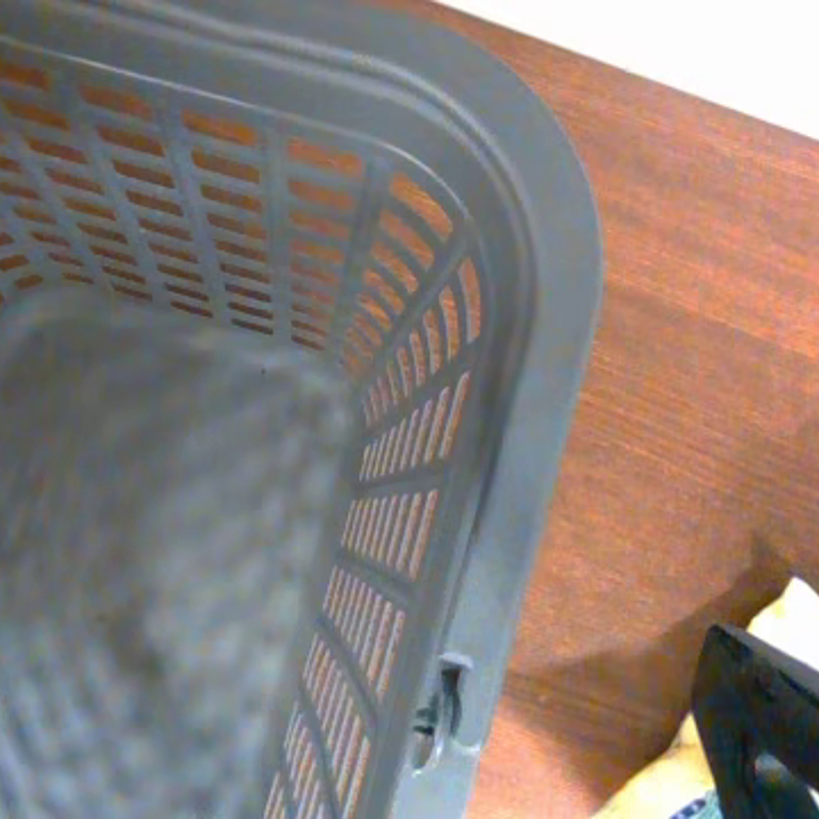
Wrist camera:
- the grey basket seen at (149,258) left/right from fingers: left: 9.2 cm
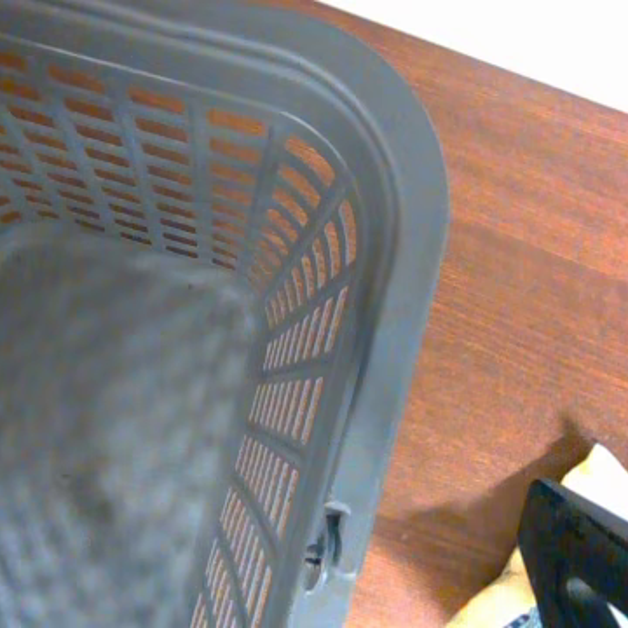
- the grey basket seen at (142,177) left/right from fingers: left: 5.7 cm
